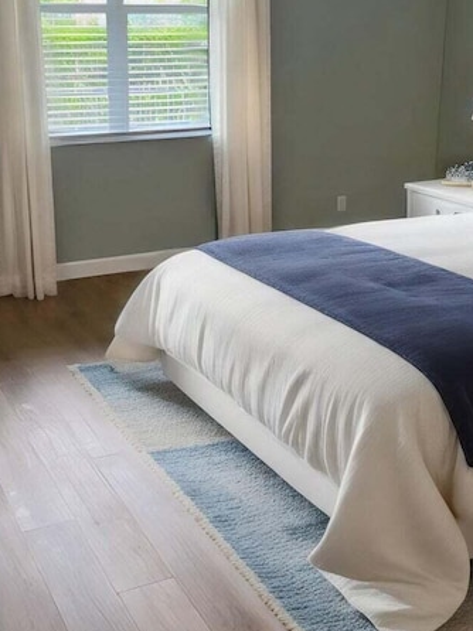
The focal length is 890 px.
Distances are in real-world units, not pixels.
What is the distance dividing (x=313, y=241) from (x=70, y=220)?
209 centimetres

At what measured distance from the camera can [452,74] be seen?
6248 mm

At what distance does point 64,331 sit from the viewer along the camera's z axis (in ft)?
15.6

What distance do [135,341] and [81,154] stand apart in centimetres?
186

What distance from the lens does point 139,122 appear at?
18.2 ft

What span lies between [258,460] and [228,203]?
2.69 meters

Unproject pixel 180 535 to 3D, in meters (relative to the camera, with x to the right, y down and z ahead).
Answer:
(-0.18, 0.70, 2.96)

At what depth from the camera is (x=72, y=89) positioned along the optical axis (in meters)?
5.29

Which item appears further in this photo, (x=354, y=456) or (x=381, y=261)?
(x=381, y=261)

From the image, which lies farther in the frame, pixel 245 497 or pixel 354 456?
pixel 245 497

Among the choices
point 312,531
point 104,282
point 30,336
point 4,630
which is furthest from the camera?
point 104,282

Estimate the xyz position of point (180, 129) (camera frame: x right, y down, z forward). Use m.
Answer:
(-0.36, -1.20, 5.66)

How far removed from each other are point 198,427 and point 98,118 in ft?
8.23

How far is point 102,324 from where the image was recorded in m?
4.85

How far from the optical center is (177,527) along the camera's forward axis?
3.00 m

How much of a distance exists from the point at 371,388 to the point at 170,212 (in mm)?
3402

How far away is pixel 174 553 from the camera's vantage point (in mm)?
2861

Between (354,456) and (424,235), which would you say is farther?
(424,235)

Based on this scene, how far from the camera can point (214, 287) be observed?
138 inches

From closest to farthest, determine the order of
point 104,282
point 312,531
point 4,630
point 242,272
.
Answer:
point 4,630, point 312,531, point 242,272, point 104,282

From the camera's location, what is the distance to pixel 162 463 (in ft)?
11.2

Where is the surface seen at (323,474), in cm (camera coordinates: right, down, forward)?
(26, 48, 281)

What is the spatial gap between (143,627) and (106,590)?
20 centimetres
